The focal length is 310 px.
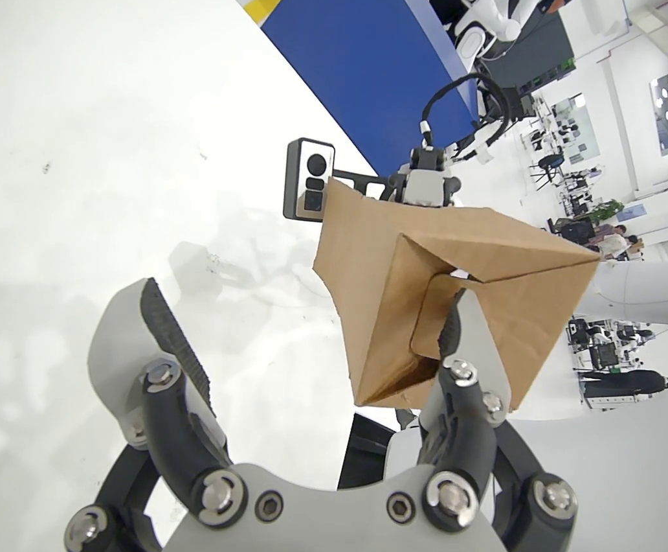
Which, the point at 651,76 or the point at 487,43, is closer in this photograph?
the point at 487,43

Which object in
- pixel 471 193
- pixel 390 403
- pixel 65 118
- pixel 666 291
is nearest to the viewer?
pixel 390 403

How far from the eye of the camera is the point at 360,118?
0.988m

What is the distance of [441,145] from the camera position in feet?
3.367

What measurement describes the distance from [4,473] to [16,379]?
65 millimetres

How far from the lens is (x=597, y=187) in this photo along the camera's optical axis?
18.511ft

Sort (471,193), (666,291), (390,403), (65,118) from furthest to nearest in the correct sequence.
1. (471,193)
2. (666,291)
3. (65,118)
4. (390,403)

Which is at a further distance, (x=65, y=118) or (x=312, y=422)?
(x=312, y=422)

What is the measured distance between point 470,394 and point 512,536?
0.032 meters

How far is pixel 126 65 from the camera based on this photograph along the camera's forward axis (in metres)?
0.336

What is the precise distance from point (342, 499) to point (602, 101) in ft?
25.107

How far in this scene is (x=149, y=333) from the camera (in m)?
0.077

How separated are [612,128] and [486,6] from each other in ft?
18.371

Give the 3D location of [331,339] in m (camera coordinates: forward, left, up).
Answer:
(0.452, 0.004, -0.093)

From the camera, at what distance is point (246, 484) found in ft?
0.191

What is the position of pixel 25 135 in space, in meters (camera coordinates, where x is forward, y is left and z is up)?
(0.253, 0.267, 0.123)

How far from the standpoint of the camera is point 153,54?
0.363m

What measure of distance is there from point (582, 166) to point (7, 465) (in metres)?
7.551

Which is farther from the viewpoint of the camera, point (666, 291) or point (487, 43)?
point (487, 43)

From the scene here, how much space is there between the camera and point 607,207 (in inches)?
214.38

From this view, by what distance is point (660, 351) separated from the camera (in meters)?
5.069

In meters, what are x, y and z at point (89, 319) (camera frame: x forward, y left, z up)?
(0.254, 0.209, -0.036)

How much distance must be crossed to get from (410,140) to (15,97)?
0.973m
